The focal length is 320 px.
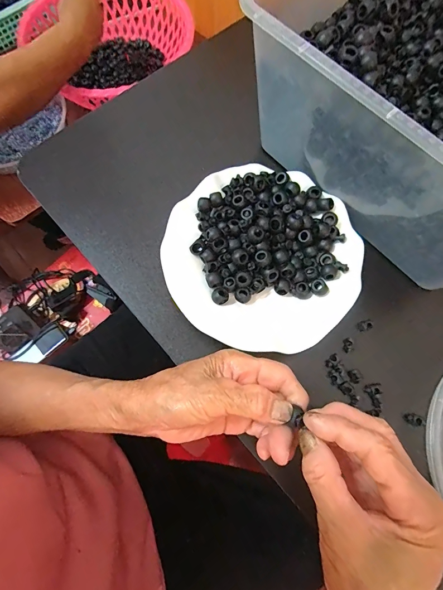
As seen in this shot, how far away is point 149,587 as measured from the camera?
1.094 feet

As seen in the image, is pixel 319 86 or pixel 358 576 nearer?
pixel 358 576

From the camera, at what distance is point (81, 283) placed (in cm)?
70.3

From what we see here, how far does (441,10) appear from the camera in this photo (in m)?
0.31

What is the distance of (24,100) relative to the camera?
18.89 inches

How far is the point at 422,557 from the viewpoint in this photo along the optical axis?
6.34 inches

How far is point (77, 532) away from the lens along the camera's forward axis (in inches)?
10.95

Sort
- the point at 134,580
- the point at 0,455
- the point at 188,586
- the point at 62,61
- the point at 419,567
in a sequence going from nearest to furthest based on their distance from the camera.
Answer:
the point at 419,567 → the point at 0,455 → the point at 134,580 → the point at 188,586 → the point at 62,61

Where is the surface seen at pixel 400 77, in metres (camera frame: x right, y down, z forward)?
(0.169, -0.205, 0.300)

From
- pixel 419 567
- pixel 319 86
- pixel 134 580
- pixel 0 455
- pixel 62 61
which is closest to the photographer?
pixel 419 567

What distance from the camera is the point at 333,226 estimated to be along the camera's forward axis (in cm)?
30.4

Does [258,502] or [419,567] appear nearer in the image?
[419,567]

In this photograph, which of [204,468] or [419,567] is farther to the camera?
[204,468]

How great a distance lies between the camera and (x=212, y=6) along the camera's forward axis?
67.0 centimetres

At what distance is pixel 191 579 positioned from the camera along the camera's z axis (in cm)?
42.2

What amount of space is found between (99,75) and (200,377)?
696mm

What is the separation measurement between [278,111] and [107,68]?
54.2 centimetres

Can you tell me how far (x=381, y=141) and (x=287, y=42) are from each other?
0.10 m

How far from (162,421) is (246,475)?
329 millimetres

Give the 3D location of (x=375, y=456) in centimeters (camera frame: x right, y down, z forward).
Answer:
(8.9, 9.3, 18.3)

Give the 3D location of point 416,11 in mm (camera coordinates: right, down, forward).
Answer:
(188, -274, 308)

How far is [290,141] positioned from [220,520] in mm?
506

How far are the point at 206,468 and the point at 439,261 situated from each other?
42.7 centimetres
